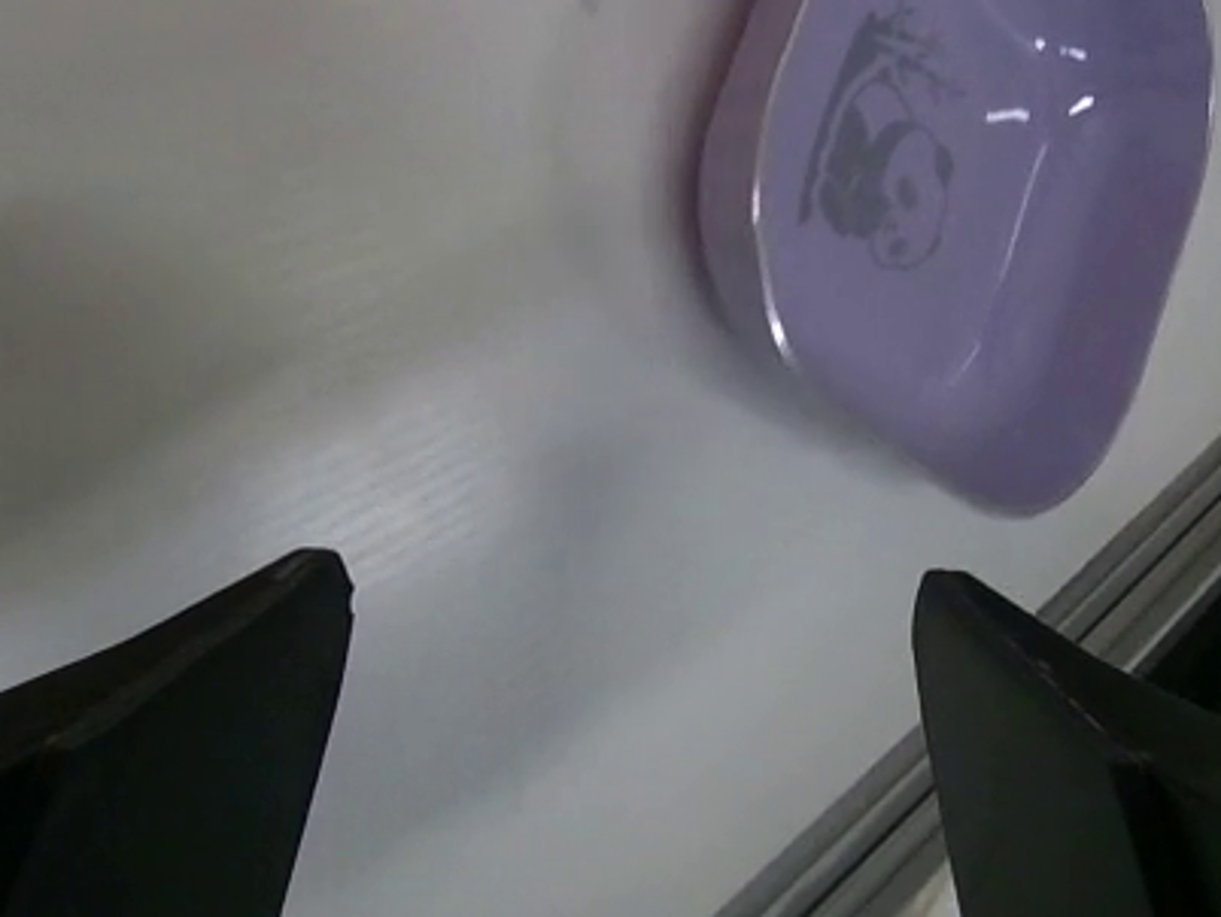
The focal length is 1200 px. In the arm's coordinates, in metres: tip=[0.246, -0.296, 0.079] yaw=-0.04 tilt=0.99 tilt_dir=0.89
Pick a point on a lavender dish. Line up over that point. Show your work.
Lavender dish: at (991, 113)
Going straight down, the gripper lands at: (368, 508)
Gap right in the image ≈ 0.162 m
Gap up in the image ≈ 0.078 m
Image right, in the arm's axes = (cos(yaw), sin(yaw)) = (cos(-0.04), sin(-0.04)) = (0.999, -0.040)
Image up, in the arm's axes = (-sin(yaw), cos(yaw)) = (0.040, 0.999)
Move = gap right × image right + gap up × image up = 0.162 × (0.999, -0.040) + 0.078 × (0.040, 0.999) = (0.165, 0.071) m
New position = tip + move = (0.246, -0.296) + (0.165, 0.071) = (0.411, -0.225) m
Length of the move = √(0.165² + 0.071²) = 0.180 m
Lined up already (within 0.02 m)? 0.180 ≥ 0.02, so no
